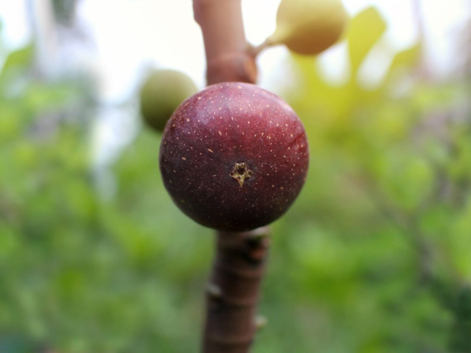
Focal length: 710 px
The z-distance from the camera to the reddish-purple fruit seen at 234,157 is 20.7cm.
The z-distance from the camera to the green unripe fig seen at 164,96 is 28.6cm.
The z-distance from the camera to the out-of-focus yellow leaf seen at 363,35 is 33.5cm.
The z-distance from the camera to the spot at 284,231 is 39.6cm.
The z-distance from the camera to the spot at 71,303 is 34.6cm.
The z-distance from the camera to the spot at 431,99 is 36.8cm.
